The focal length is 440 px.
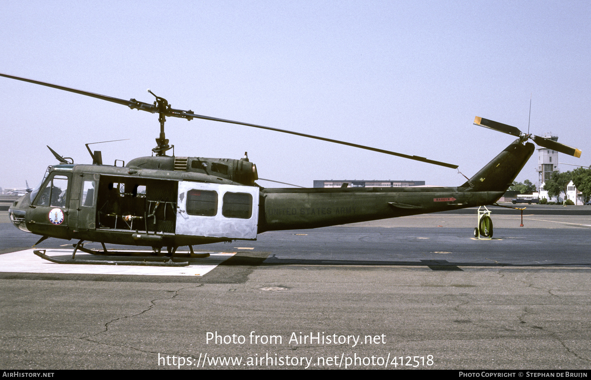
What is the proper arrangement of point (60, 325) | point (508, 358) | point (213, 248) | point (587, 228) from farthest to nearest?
point (587, 228) > point (213, 248) > point (60, 325) > point (508, 358)

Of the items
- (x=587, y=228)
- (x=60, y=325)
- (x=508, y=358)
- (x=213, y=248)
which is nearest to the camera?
(x=508, y=358)

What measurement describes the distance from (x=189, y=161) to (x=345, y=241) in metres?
11.1

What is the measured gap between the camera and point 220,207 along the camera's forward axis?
13719 millimetres

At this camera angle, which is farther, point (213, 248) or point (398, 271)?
point (213, 248)

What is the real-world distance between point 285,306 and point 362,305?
157 centimetres

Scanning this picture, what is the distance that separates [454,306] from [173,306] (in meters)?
5.69

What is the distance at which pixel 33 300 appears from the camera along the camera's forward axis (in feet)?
29.2

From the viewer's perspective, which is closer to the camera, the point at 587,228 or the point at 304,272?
the point at 304,272

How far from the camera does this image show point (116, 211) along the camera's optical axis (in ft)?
47.3

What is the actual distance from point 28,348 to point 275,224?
880 centimetres

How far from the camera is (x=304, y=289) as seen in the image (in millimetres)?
10508

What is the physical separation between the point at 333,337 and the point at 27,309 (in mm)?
5686

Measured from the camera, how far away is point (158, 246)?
1377 centimetres

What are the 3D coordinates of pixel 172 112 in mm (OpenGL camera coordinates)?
(-3783, 2367, -13578)

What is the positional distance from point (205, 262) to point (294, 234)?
12.4 meters

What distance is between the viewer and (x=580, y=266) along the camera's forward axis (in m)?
14.6

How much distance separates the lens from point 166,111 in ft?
44.5

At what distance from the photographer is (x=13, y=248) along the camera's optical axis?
17.2 metres

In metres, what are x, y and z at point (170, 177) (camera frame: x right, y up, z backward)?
(-3.85, 0.38, -13.62)

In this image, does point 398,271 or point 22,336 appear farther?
point 398,271

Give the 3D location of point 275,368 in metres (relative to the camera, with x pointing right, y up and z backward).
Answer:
(-0.26, -2.30, -5.68)

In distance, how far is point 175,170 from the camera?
46.2 ft
